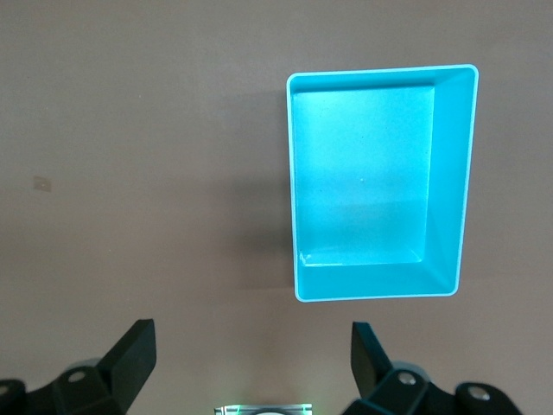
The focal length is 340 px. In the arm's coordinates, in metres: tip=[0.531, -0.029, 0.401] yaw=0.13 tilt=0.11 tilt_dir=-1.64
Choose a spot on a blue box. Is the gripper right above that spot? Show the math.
Blue box: pixel (381, 137)
Where the gripper would land: (274, 190)
Error right in the image ~ 0.172 m
Error up in the image ~ 0.084 m
Image right, in the arm's axes = (cos(yaw), sin(yaw)) = (cos(0.13), sin(0.13)) = (0.992, 0.130)
Image up, in the arm's axes = (-sin(yaw), cos(yaw)) = (-0.130, 0.992)
Move = error right * image right + error up * image up = 0.172 * (0.992, 0.130) + 0.084 * (-0.130, 0.992) = (0.160, 0.106) m
New position = tip + move = (0.531, -0.029) + (0.160, 0.106) = (0.691, 0.077) m
Distance to move = sqrt(0.160**2 + 0.106**2) = 0.192 m
Lined up (within 0.02 m)? 0.192 >= 0.02, so no
